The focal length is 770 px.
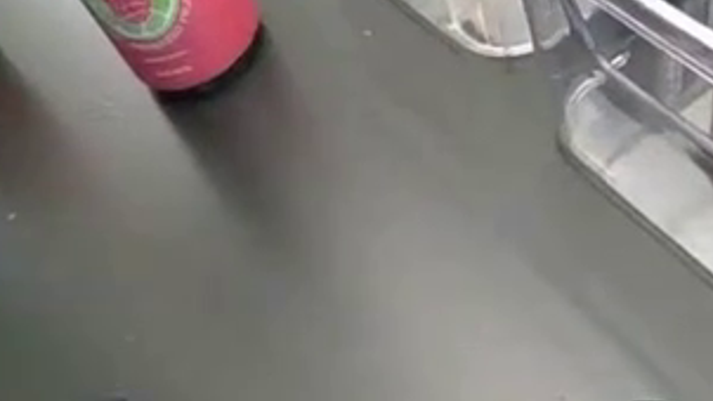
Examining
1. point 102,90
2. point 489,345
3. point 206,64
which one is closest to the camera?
point 489,345

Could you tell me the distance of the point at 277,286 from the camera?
284 mm

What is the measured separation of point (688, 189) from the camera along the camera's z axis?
26.0 centimetres

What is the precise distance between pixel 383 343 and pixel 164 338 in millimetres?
87

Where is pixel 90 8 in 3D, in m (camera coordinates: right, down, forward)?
(-0.110, -0.078, 0.316)

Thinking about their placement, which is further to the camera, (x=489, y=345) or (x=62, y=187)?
(x=62, y=187)

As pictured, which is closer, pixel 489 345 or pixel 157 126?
pixel 489 345

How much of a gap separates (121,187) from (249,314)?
99 millimetres

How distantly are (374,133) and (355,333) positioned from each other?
0.088m

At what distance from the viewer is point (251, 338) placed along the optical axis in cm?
27.4

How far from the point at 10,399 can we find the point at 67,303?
1.78 inches

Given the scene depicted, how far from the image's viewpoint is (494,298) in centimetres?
25.7

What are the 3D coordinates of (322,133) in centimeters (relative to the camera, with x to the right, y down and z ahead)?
(-1.5, -2.7, 32.1)

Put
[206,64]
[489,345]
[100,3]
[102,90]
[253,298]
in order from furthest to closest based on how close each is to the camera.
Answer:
[102,90]
[206,64]
[100,3]
[253,298]
[489,345]

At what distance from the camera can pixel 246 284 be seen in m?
0.288

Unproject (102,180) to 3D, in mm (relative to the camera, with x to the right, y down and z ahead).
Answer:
(-116, -9, 344)

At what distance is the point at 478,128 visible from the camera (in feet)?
0.984

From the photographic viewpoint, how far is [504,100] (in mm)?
304

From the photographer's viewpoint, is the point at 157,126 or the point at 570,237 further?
the point at 157,126

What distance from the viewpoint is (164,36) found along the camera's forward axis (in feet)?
1.057

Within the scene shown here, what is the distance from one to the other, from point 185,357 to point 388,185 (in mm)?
101

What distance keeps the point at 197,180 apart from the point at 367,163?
0.076 metres

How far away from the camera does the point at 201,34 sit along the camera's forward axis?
1.078ft
